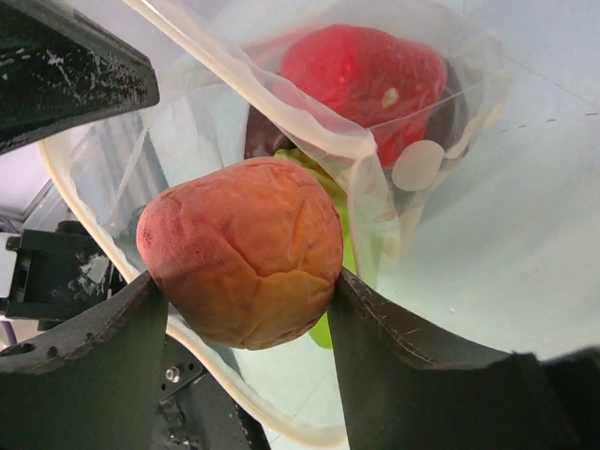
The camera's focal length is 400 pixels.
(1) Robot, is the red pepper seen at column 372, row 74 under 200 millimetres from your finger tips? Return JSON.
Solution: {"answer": true}
